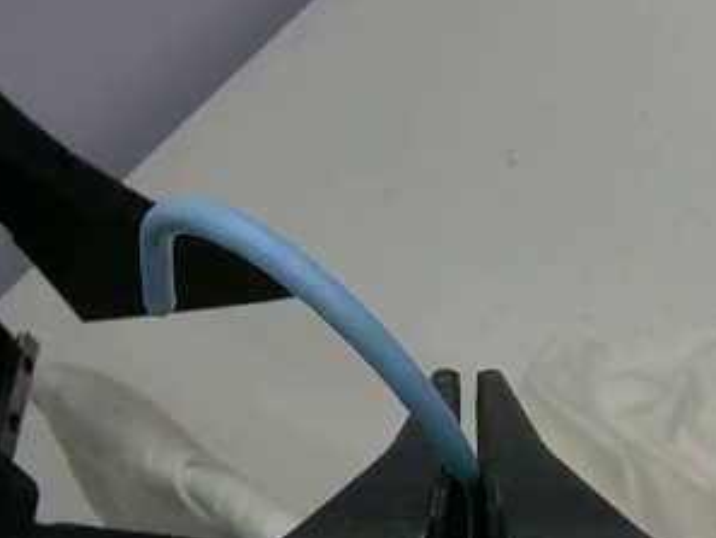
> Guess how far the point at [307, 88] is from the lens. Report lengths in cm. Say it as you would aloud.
eighty-two centimetres
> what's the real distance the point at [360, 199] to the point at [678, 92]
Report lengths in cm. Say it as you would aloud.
twenty-four centimetres
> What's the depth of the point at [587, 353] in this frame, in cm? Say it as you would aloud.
fifty-five centimetres
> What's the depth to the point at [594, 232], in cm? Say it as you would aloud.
sixty-one centimetres
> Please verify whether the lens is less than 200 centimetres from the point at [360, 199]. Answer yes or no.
yes
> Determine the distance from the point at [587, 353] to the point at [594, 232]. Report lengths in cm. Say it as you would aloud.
nine centimetres
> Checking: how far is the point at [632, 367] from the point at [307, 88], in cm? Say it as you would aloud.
forty centimetres
